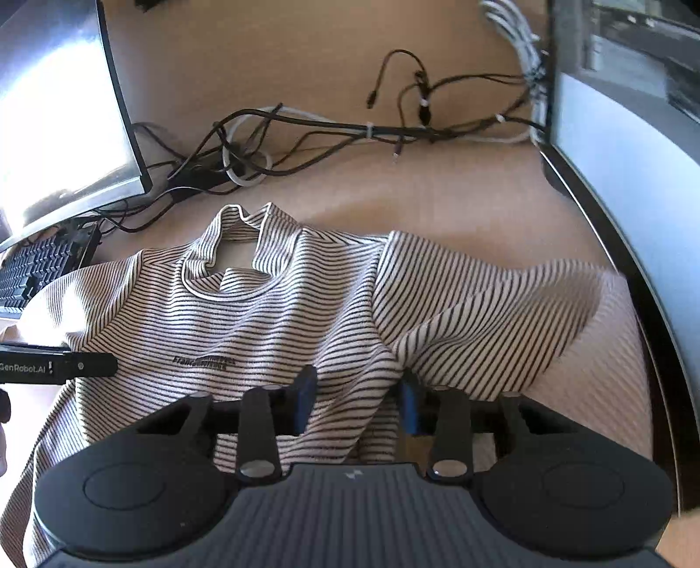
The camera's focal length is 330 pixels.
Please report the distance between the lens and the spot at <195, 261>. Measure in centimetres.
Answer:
approx. 23.1 centimetres
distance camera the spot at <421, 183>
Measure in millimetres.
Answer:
approx. 309 millimetres
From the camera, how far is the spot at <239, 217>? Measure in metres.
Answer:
approx. 0.259 metres
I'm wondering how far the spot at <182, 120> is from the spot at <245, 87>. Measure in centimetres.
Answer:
approx. 12.7 centimetres
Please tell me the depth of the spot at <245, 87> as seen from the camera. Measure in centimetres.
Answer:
approx. 34.0 centimetres
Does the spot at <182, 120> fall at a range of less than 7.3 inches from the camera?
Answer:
no
